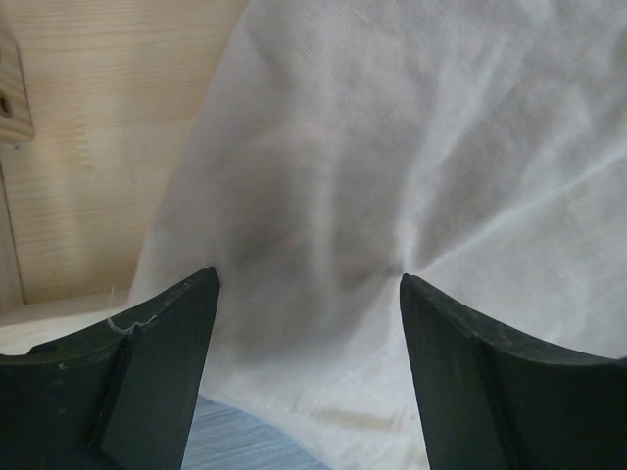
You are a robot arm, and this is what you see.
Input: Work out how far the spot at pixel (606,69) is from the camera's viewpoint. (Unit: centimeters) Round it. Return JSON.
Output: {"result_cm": 22}
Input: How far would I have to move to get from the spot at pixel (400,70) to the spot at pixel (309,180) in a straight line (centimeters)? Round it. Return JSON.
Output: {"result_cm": 7}
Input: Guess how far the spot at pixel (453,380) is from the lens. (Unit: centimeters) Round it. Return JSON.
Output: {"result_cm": 9}
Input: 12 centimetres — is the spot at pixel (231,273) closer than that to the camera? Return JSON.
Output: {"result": false}
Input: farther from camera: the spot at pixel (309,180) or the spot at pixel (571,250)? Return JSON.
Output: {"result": "spot at pixel (571,250)"}
